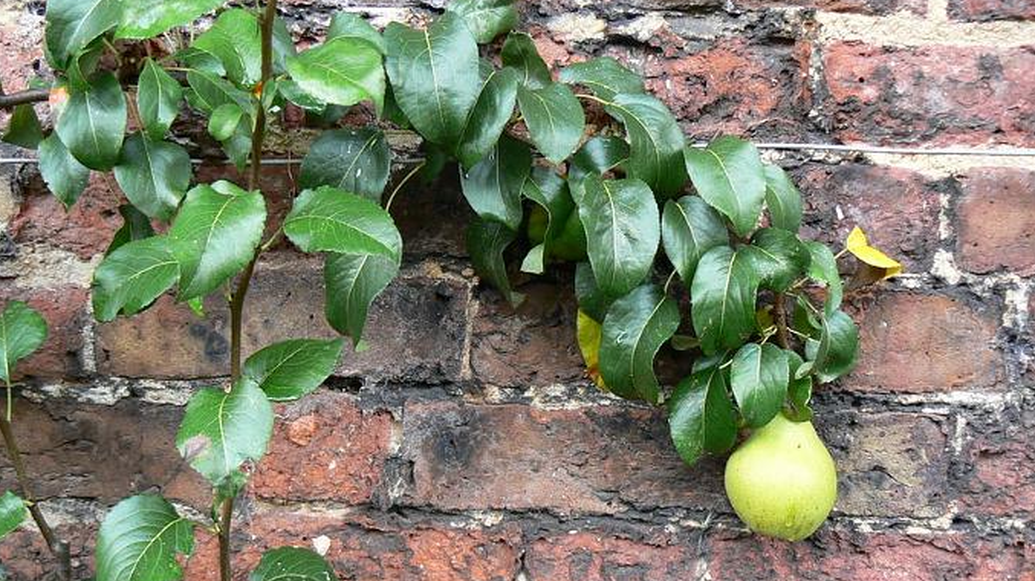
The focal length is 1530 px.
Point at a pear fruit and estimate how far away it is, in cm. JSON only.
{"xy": [781, 479], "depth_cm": 90.8}
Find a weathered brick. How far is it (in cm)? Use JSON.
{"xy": [297, 314], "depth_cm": 96.8}
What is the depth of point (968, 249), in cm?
95.5
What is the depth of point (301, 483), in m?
0.98
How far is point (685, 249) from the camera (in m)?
0.91
